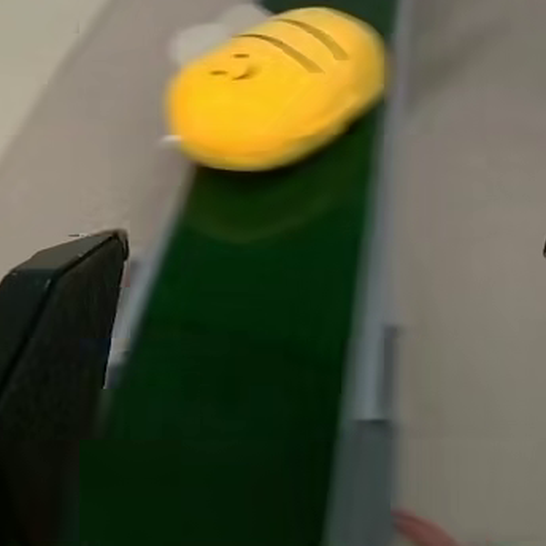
Operator: For a 2.3 cm opening, is the toy at (253, 107) narrow enough?
Robot: no
Operator: the depth at the toy at (253, 107), in cm? Roughly is fine. Answer in a sentence.
Robot: That's 23 cm.
Operator: What is the real-world size of the toy at (253, 107) at its longest, in cm? Roughly is fine. Answer in a sentence.
Robot: It's about 9 cm long.
